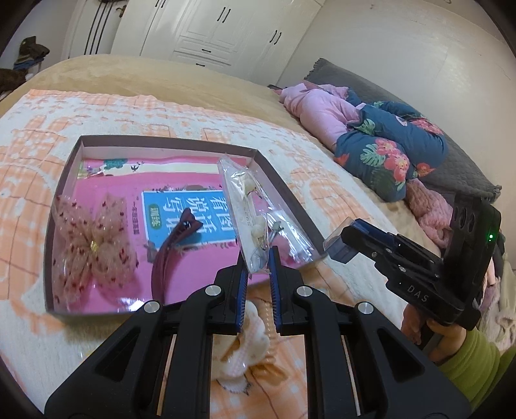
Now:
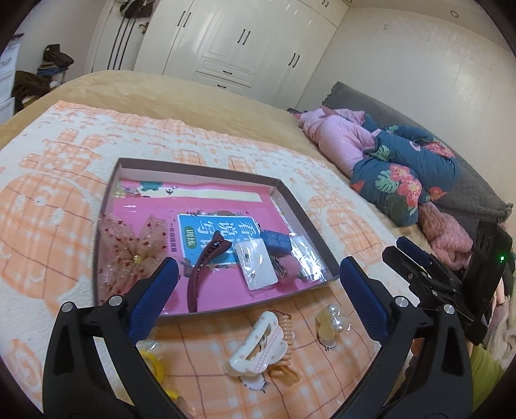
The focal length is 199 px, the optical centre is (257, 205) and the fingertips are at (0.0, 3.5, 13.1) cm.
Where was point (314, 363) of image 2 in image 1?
[303, 356]
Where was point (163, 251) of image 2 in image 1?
[120, 234]
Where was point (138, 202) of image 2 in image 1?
[100, 182]
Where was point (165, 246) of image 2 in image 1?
[123, 228]
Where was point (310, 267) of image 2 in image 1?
[294, 245]
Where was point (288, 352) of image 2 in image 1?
[272, 347]
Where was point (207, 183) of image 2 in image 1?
[176, 157]
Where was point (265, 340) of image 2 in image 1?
[244, 335]
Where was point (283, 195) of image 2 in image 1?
[261, 166]
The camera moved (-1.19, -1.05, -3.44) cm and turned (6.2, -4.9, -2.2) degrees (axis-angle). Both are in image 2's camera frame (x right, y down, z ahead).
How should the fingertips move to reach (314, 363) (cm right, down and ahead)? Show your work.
In image 1: (303, 356)
Lens distortion: too large to triangulate
Estimated depth ≈ 16.7 cm
Right of the camera ≈ 6.5 cm
Down from the camera ≈ 18.1 cm
From the fingertips = (right, down, depth) − fingertips = (6.5, 18.1, 16.7) − (0.0, 3.5, 13.1) = (6.5, 14.6, 3.6) cm
If I closed now, would that point be between the fingertips? no
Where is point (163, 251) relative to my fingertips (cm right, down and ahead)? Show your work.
In image 1: (120, 234)
Lens distortion: too large to triangulate
Estimated depth ≈ 18.5 cm
Right of the camera ≈ -9.8 cm
Down from the camera ≈ 4.8 cm
From the fingertips = (right, down, depth) − fingertips = (-9.8, 4.8, 18.5) − (0.0, 3.5, 13.1) = (-9.8, 1.3, 5.4) cm
If I closed now, would that point be between the fingertips? no
